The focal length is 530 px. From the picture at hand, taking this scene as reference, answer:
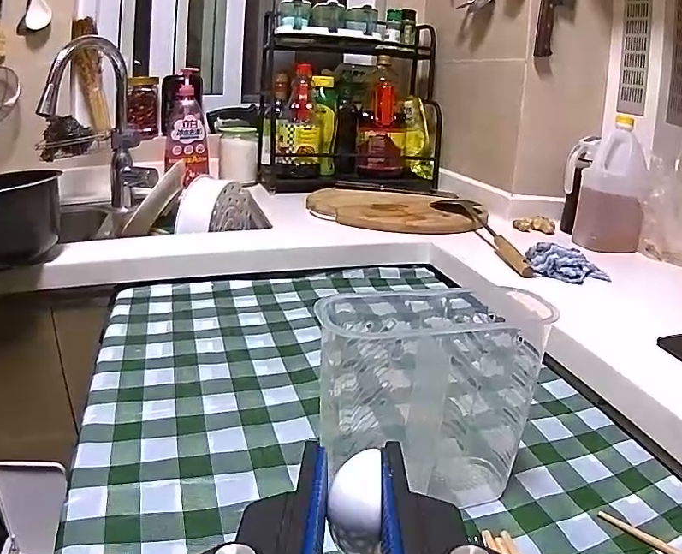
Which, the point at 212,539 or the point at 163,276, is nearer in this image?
the point at 212,539

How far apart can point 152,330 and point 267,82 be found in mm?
756

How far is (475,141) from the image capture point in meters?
1.080

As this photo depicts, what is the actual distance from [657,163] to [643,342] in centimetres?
48.4

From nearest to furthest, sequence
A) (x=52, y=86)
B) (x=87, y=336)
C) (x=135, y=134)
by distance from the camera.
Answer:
(x=87, y=336), (x=52, y=86), (x=135, y=134)

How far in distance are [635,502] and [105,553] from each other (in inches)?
15.57

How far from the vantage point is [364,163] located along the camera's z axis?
3.924 feet

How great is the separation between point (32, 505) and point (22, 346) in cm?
29.2

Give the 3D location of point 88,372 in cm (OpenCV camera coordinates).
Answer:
(-38.9, 14.0, 73.4)

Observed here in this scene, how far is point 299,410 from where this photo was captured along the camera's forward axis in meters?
0.462

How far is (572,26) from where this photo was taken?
0.878 meters

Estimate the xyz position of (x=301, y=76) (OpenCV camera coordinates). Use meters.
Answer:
(-0.088, -0.446, 1.112)

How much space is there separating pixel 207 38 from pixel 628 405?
1252 mm

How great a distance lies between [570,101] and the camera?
93.1 centimetres

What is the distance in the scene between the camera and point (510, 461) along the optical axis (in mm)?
351

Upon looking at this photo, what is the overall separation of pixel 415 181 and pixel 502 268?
54.0 cm

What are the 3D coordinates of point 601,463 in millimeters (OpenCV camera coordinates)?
(225, 157, 393)

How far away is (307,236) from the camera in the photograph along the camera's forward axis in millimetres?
824

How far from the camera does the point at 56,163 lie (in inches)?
42.20

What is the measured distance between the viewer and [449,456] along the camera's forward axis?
0.329m

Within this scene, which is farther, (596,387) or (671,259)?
(671,259)

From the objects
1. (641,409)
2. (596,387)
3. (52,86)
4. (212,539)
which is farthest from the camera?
(52,86)

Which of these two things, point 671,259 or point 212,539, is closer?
point 212,539
